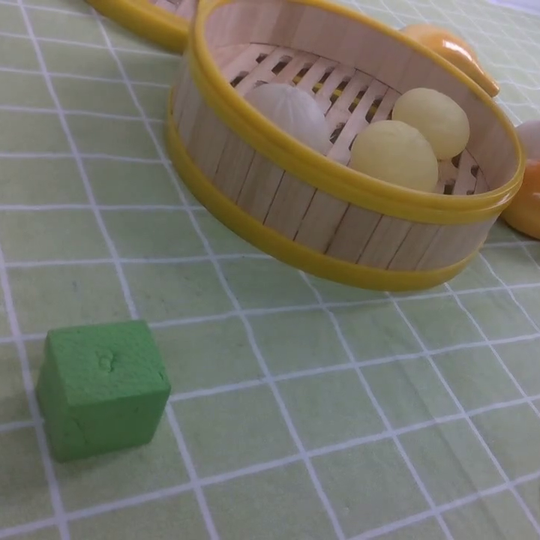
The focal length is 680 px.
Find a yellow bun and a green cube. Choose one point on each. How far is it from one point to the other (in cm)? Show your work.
Yellow bun: at (391, 152), depth ~ 37.8 cm
Green cube: at (104, 383), depth ~ 23.0 cm
Offset across the image ~ 15.0 cm
Depth offset = 37.8 - 23.0 = 14.8 cm
Straight-line distance = sqrt(offset across the image**2 + depth offset**2) = sqrt(15.0**2 + 14.8**2) = 21.1 cm
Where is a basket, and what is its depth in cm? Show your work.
Pixel: (381, 237)
Opposite edges: (181, 67), (493, 223)
Size in the image = sqrt((493 - 181)**2 + (223 - 67)**2) = 349 px
True size ~ 19.2 cm
Distance from the camera = focal length * true size / size in the image = 680 * 19.2 / 349 = 37.4 cm
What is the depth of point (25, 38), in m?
0.41
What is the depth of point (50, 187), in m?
0.33
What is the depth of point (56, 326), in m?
0.28
